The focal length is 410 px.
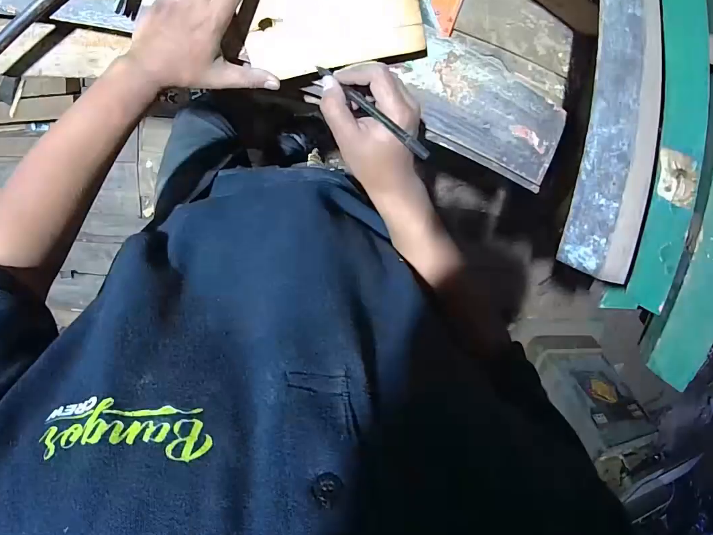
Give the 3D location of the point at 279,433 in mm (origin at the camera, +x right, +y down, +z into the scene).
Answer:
(-30, 71, 163)

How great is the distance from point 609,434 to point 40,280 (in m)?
1.761

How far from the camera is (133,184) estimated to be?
1.190 metres

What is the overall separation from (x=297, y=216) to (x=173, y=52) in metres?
0.184

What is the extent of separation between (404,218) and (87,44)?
394mm

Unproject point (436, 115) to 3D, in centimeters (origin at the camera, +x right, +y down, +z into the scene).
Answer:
(9.3, -16.3, 42.8)

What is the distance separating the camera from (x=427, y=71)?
399 millimetres

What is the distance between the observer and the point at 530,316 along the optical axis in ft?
5.590

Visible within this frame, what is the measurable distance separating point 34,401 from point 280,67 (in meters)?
0.339

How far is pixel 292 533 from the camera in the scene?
5.15 inches

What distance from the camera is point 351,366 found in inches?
8.22

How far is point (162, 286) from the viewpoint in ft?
0.806

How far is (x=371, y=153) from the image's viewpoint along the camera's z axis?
1.117ft

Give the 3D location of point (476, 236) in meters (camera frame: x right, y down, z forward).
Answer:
(0.453, -0.111, 1.501)

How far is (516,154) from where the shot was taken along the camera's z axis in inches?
18.49

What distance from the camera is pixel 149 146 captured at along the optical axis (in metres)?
1.154
